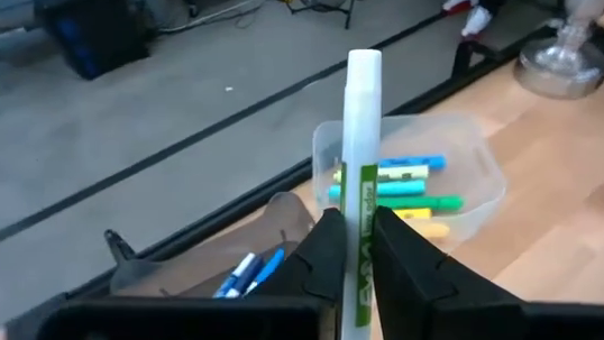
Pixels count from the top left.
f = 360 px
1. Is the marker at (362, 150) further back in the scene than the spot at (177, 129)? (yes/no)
no
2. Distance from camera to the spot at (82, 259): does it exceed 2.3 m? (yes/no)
no
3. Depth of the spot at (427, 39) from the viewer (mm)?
2291 mm
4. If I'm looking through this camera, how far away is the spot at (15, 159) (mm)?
1953 mm
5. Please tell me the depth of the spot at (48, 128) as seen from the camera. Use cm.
211.1 cm
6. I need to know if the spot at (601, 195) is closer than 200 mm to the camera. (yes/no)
no
